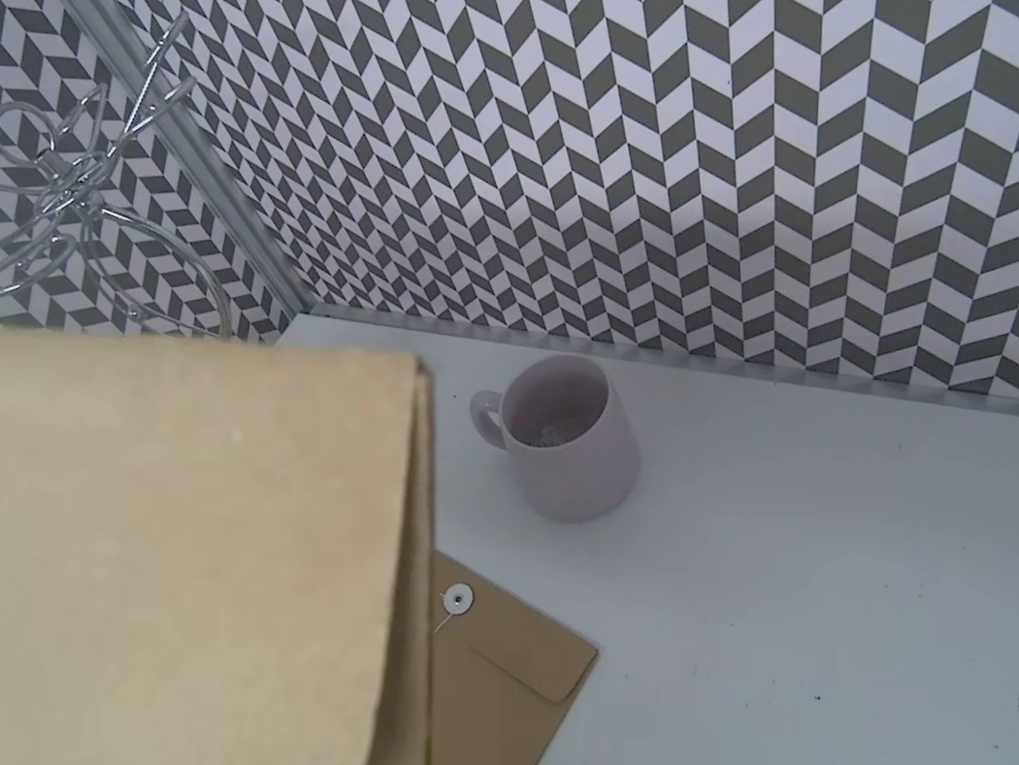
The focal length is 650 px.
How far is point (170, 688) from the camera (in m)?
0.08
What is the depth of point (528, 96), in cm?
48.2
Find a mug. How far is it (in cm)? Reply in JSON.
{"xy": [552, 419], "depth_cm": 55.4}
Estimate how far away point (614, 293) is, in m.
0.58
